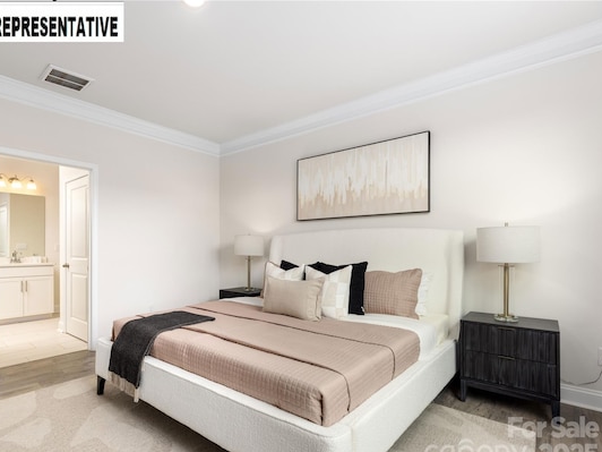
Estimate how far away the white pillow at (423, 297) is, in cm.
288.5
